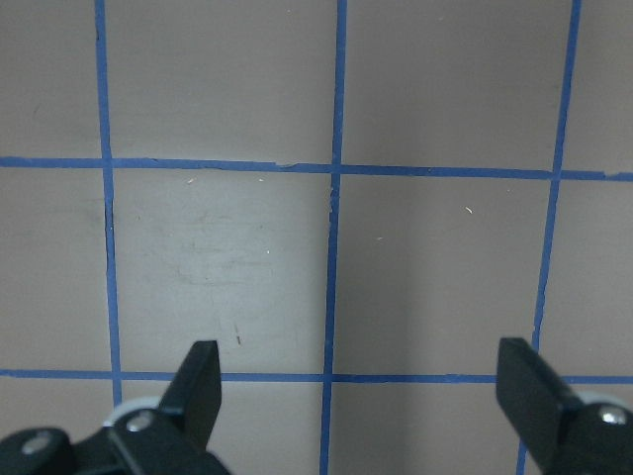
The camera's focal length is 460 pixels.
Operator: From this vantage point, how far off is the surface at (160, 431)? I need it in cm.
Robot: 9.5 cm
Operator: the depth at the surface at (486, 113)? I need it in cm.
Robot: 48.4 cm
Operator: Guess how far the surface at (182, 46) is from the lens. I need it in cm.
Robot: 46.1 cm
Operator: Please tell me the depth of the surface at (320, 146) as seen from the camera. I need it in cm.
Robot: 48.3 cm
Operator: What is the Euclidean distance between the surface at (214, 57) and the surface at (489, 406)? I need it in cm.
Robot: 49.2 cm
